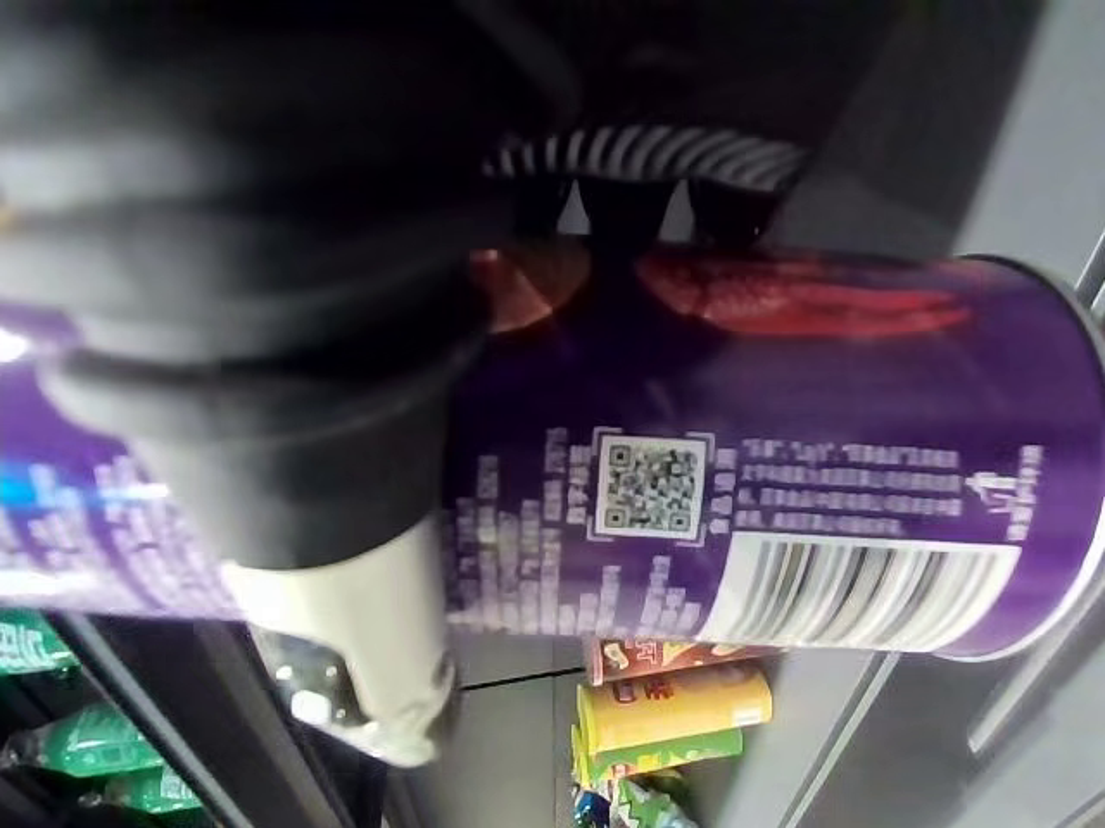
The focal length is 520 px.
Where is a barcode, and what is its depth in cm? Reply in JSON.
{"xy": [796, 590], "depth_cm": 8.1}
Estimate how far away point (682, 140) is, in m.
0.069
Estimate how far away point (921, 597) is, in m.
0.081
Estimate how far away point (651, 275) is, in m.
0.082
